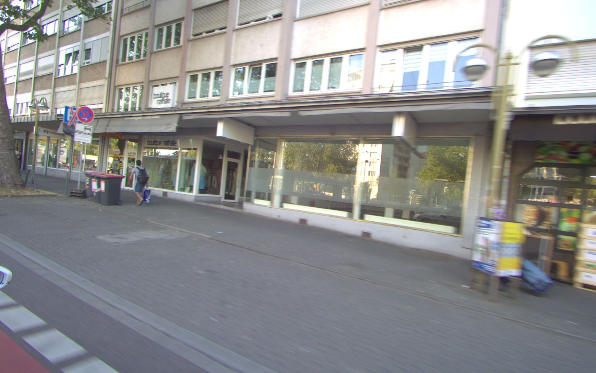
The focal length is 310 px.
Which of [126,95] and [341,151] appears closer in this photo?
[341,151]

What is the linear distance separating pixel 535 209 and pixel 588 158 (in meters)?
1.48

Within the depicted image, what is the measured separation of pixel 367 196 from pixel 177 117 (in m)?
7.44

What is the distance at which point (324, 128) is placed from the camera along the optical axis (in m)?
10.6

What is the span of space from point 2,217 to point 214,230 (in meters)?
5.03

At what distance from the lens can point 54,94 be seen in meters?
21.8

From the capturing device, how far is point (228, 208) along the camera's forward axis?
12.8 metres

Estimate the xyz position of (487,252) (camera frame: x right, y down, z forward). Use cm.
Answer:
(317, 93, 518)

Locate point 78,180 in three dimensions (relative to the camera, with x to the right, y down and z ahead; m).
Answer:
(-14.14, -0.90, 19.63)

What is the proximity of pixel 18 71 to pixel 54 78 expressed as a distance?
294 inches

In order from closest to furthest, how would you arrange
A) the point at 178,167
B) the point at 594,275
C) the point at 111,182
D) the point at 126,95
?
the point at 594,275 < the point at 111,182 < the point at 178,167 < the point at 126,95

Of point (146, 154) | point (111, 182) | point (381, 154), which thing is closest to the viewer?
point (111, 182)

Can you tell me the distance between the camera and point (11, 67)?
26.8 metres

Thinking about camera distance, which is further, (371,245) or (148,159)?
(148,159)

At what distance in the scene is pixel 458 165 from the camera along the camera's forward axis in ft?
45.9

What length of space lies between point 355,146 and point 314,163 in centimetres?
544

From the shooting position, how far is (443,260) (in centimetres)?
767

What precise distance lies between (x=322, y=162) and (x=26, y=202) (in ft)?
43.1

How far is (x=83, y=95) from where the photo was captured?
785 inches

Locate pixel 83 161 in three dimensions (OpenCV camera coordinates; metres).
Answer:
(-13.45, -2.01, 19.12)

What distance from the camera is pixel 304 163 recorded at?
16279 millimetres

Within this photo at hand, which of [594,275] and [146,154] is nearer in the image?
[594,275]

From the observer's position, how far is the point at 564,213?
727 centimetres
